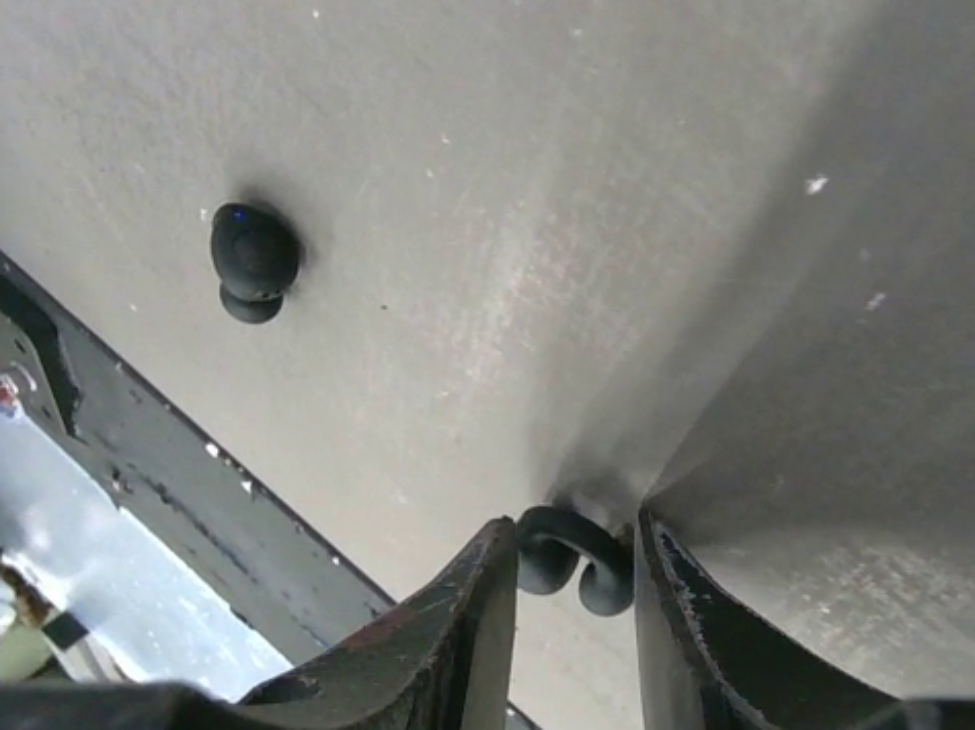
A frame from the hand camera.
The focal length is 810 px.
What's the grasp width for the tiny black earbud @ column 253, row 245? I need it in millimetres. 16 millimetres.
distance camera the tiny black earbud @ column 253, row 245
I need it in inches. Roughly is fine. 6 inches.
